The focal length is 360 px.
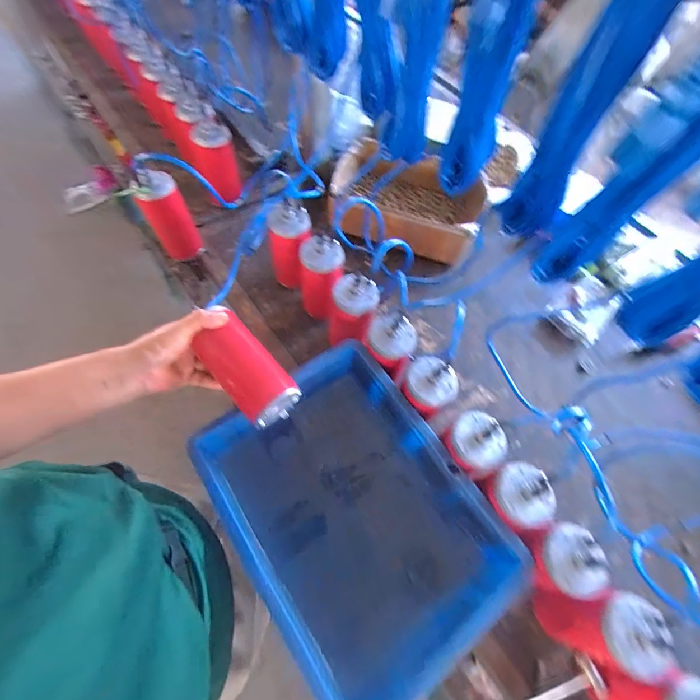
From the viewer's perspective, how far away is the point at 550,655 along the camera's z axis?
50.6 cm

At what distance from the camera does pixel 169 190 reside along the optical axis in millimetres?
674

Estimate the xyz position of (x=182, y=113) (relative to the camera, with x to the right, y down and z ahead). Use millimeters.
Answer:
(-383, -541, 815)

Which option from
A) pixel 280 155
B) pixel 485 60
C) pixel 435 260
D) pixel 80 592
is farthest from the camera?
pixel 280 155

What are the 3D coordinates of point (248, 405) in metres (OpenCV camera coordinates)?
(-0.145, 0.079, 0.510)

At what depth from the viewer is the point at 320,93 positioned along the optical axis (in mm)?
699

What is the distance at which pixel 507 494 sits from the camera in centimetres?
45.8

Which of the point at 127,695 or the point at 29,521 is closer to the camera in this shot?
the point at 127,695

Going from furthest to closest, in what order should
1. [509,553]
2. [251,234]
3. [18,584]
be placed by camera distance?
1. [251,234]
2. [509,553]
3. [18,584]

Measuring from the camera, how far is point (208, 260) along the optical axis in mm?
789

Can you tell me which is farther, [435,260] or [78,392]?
[435,260]

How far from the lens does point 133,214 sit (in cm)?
179.5

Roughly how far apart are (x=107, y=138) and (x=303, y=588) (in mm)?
1568

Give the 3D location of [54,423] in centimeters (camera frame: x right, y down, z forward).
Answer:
(-33.8, 8.4, 40.8)

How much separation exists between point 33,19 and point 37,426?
4.802 feet

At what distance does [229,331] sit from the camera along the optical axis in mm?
475

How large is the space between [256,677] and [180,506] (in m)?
0.991

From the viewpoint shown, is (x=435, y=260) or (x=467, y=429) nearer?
(x=467, y=429)

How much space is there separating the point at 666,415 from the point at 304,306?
741mm

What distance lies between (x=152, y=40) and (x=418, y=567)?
4.182 feet

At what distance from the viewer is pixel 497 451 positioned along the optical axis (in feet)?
1.593

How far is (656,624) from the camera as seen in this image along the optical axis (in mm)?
397

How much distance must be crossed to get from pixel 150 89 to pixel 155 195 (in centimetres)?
39.9
